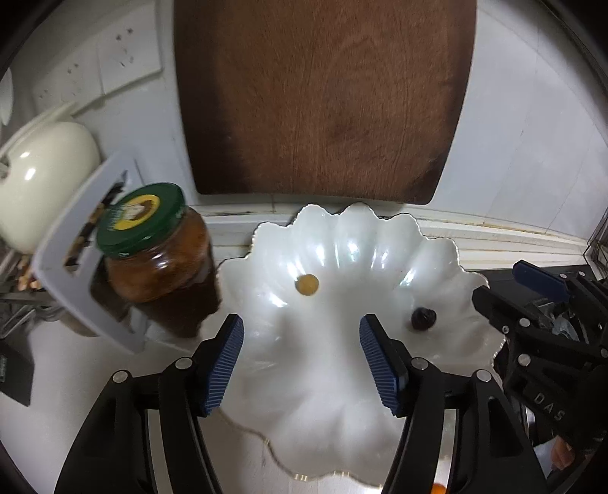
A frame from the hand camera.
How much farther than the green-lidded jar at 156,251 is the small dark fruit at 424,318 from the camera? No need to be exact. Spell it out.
Seventy-seven millimetres.
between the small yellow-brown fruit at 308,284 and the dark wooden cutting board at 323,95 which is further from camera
The small yellow-brown fruit.
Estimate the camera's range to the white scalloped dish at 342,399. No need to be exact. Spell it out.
One hundred eighty-eight millimetres.
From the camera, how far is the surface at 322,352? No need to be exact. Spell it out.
Two hundred twenty-three millimetres.
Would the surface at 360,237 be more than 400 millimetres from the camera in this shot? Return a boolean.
False
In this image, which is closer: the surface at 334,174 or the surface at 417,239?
The surface at 334,174.
